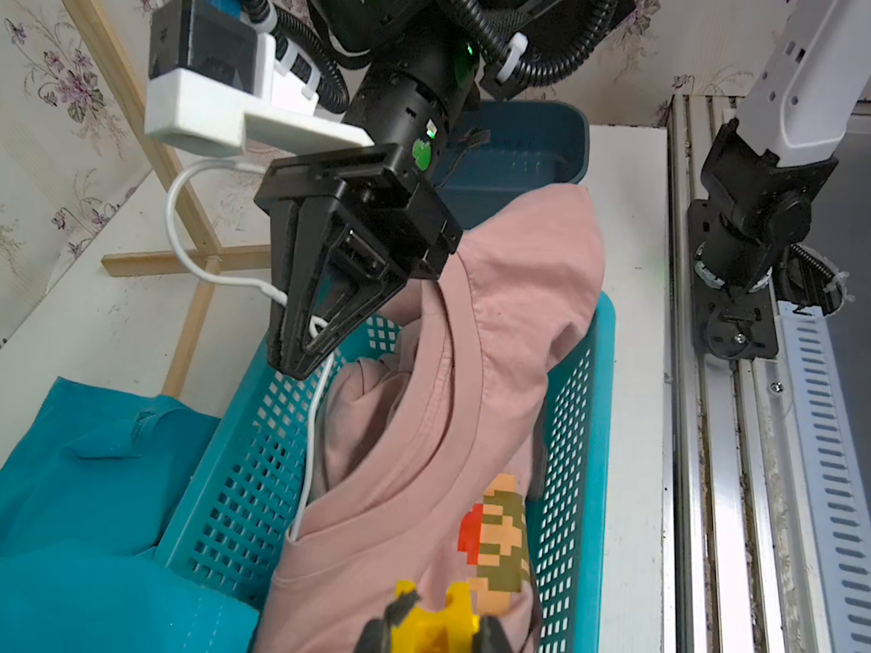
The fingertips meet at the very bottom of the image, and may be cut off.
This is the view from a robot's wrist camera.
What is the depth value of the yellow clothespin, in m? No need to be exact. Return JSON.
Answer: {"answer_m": 0.10}
